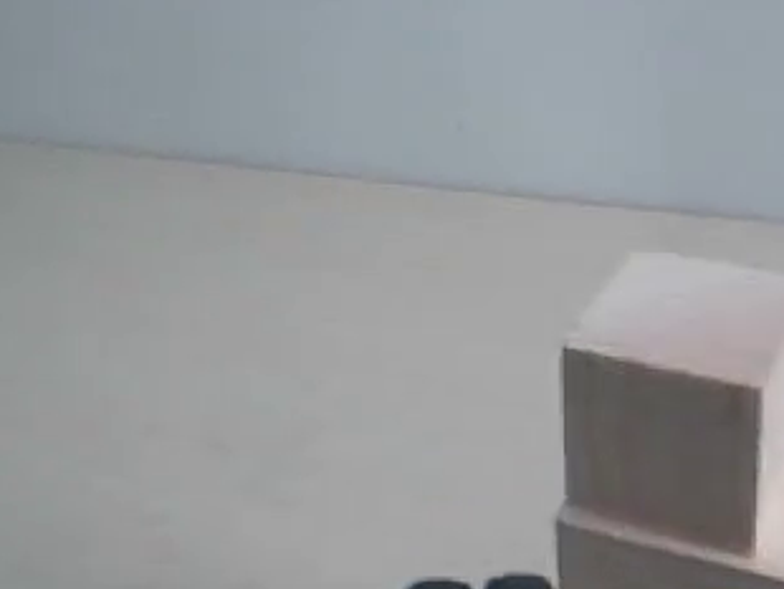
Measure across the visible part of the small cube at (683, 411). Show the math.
Physical span ~ 5.3 cm
Edges: (661, 531), (712, 260)
Apparent span = sqrt((712 - 661)**2 + (531 - 260)**2) = 276 px
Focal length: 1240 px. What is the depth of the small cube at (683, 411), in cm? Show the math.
Distance from the camera = focal length * physical span / apparent span = 1240 * 5.3 / 276 = 23.8 cm
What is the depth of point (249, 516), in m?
0.54
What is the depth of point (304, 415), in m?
0.59
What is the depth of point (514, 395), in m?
0.59
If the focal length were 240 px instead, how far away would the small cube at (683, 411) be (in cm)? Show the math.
Distance from the camera = focal length * physical span / apparent span = 240 * 5.3 / 276 = 4.6 cm
